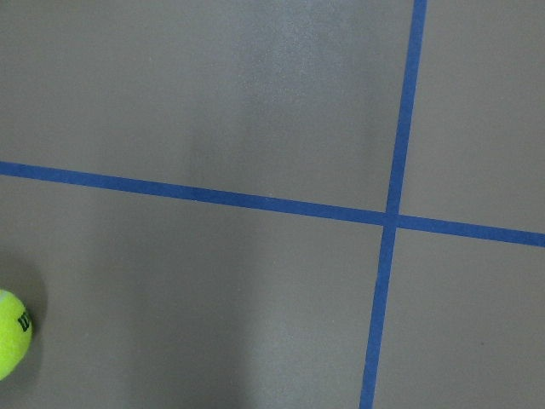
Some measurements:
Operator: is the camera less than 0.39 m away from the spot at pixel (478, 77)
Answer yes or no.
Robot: yes
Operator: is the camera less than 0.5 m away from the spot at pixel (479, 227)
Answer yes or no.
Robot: yes
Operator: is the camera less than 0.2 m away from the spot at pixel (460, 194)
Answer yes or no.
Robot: no
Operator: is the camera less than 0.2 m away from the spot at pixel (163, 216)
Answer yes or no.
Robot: no
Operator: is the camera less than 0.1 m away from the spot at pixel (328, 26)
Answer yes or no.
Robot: no
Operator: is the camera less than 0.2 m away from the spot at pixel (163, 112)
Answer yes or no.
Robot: no
